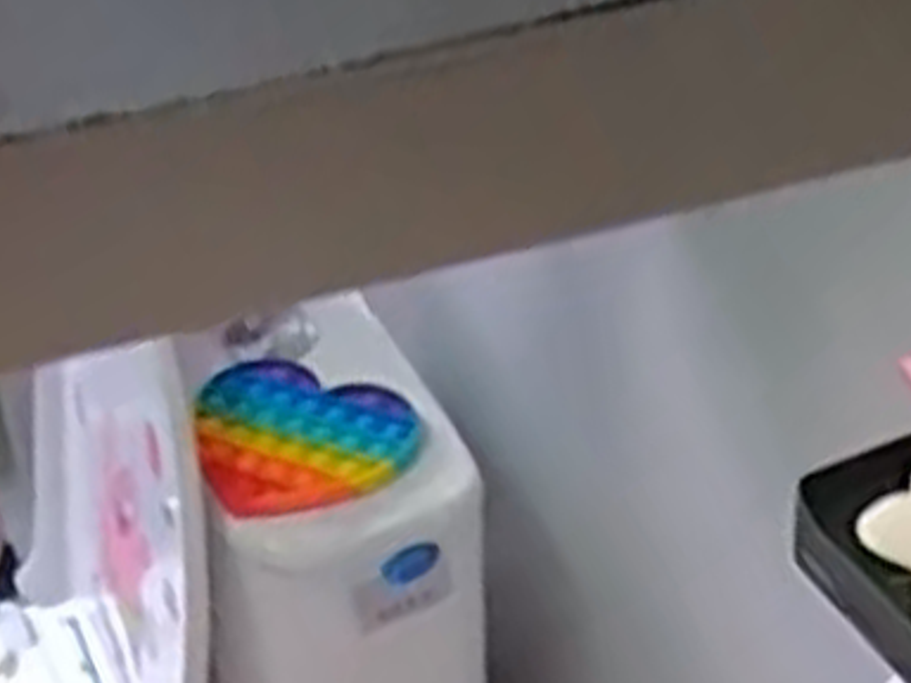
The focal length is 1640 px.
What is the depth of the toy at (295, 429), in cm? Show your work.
Endpoints: (196, 439), (423, 439)
True size ≈ 13.0 cm
Apparent size = 423 − 196 = 227 px
Depth = focal length × true size / apparent size = 1640 × 13.0 / 227 = 93.9 cm
